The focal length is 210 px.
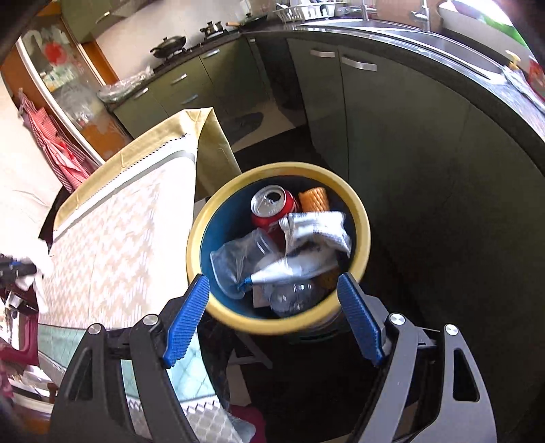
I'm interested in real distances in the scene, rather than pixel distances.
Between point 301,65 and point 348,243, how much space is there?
0.830 meters

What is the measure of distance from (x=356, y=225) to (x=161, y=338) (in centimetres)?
22.1

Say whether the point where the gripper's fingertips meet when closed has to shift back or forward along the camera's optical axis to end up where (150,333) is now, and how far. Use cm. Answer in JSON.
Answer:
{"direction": "back", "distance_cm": 6.8}

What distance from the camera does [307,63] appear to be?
63.2cm

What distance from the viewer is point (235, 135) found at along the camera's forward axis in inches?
64.49

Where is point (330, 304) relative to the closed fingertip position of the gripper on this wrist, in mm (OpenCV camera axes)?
(57, 41, 61)

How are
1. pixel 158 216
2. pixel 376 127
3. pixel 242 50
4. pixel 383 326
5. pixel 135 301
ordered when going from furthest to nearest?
pixel 242 50
pixel 376 127
pixel 158 216
pixel 135 301
pixel 383 326

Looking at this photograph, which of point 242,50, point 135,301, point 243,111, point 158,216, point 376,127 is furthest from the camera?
point 243,111

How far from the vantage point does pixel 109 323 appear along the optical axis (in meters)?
0.196

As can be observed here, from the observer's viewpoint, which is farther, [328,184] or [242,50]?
[242,50]

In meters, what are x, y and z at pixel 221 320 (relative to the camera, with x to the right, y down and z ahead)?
(-0.053, 0.103, 0.204)

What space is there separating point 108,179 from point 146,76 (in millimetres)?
1640

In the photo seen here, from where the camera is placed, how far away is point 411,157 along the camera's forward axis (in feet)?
1.284

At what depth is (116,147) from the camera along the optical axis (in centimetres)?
128.2

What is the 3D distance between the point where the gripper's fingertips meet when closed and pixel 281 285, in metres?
0.135

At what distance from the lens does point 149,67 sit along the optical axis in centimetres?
128.6

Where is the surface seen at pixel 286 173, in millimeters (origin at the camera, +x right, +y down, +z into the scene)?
(23, -76, 306)

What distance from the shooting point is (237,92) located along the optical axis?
157.6cm

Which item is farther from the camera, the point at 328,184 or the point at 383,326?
the point at 328,184

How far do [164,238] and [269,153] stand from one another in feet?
3.926

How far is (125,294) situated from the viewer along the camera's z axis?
0.213 meters

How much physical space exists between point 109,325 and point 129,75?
7.933ft

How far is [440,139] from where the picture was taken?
274 millimetres

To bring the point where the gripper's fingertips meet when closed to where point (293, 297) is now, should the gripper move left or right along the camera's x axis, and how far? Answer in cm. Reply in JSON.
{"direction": "right", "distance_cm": 2.5}

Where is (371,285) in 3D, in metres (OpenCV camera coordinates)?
(0.382, 0.231, 0.713)

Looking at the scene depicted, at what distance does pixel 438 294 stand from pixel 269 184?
0.574 metres

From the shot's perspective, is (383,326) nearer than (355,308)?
Yes
